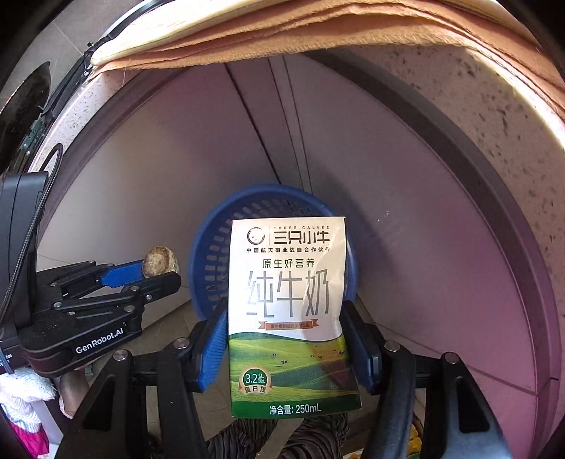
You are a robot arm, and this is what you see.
<question>Which one is more distant from the lens: the spot at pixel x=220, y=83 or the spot at pixel x=249, y=264? Answer in a sentence.</question>
<answer>Of the spot at pixel x=220, y=83 and the spot at pixel x=249, y=264, the one farther from the camera is the spot at pixel x=220, y=83.</answer>
<question>What's the depth to the milk carton located at x=287, y=300? Round it. Answer in a sentence.</question>
<answer>From the lens, the milk carton located at x=287, y=300 is about 10cm away.</answer>
<question>I need to know which is nearer the camera, the spot at pixel x=164, y=189 or the spot at pixel x=238, y=309. Answer in a sentence.</question>
<answer>Between the spot at pixel x=164, y=189 and the spot at pixel x=238, y=309, the lens is nearest to the spot at pixel x=238, y=309.</answer>
<question>Estimate depth: the spot at pixel x=220, y=124. Round it. Answer in a sentence.</question>
<answer>Relative to the camera, the spot at pixel x=220, y=124 sits at a depth of 25cm.</answer>
<question>Depth reading at the spot at pixel x=240, y=415? Round it. Answer in a sentence.</question>
<answer>The spot at pixel x=240, y=415 has a depth from the camera of 7cm.</answer>
<question>how far away is the spot at pixel x=109, y=238 from the camera in this shot
Round it. Answer in a sentence.</question>
<answer>The estimated depth of the spot at pixel x=109, y=238 from the camera is 28cm.</answer>
<question>What's the length of the vector from the spot at pixel x=164, y=189 to the milk carton located at x=287, y=300? Round it. Answer in a sentence.</question>
<answer>The distance of the spot at pixel x=164, y=189 from the milk carton located at x=287, y=300 is about 28cm.</answer>
<question>Please compute the straight-line distance between the spot at pixel x=249, y=264 and the spot at pixel x=109, y=238. Round it. Answer in a sentence.</question>
<answer>The distance separating the spot at pixel x=249, y=264 and the spot at pixel x=109, y=238 is roughly 33cm.</answer>
